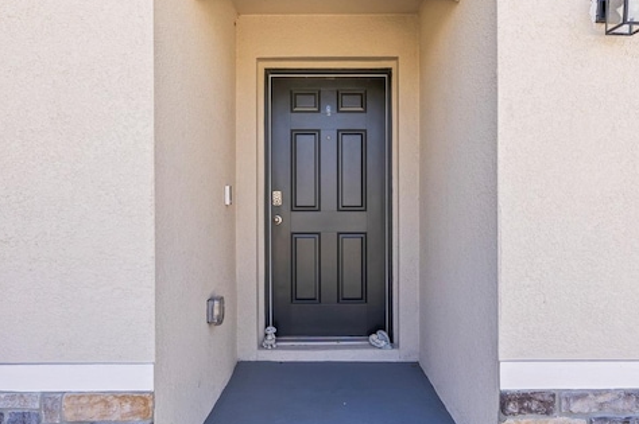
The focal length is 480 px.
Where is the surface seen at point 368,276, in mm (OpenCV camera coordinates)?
(368, 486, 3610)

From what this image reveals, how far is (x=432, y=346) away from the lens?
2.99 metres

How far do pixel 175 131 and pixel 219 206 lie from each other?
2.73 ft

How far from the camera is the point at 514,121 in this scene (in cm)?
191

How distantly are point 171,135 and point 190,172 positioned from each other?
299mm

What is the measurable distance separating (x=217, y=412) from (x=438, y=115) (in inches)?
82.3

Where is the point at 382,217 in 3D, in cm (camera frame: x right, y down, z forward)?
(47, 4, 360)

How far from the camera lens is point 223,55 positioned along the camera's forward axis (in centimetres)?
305

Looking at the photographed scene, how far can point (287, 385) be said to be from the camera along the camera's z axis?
299 centimetres

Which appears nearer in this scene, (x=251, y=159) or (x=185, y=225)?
(x=185, y=225)

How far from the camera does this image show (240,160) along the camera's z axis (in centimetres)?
347

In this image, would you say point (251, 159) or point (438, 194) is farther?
point (251, 159)

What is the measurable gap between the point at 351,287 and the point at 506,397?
5.96ft

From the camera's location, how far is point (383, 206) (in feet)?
11.8

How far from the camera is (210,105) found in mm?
2752

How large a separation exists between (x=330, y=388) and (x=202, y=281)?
1.04 metres

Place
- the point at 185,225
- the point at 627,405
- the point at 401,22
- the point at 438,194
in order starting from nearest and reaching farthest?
the point at 627,405 < the point at 185,225 < the point at 438,194 < the point at 401,22

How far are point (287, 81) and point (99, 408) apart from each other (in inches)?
99.7

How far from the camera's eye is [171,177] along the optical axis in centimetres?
213

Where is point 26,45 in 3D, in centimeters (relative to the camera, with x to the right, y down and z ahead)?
(-115, -65, 194)

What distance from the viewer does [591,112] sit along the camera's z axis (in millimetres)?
1909

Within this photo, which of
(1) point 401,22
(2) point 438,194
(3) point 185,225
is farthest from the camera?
(1) point 401,22

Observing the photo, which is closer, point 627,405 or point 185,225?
point 627,405
